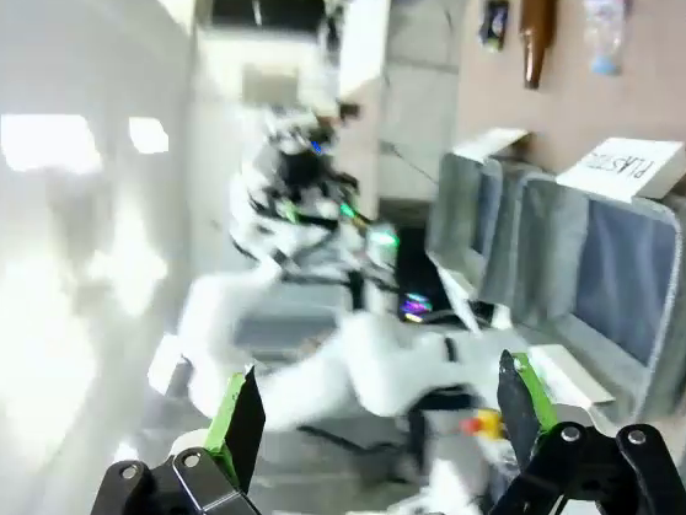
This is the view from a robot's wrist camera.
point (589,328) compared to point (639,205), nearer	Point (639,205).
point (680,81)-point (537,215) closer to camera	Point (680,81).
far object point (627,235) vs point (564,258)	Point (564,258).
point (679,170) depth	331 mm.
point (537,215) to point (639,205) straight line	191 mm.
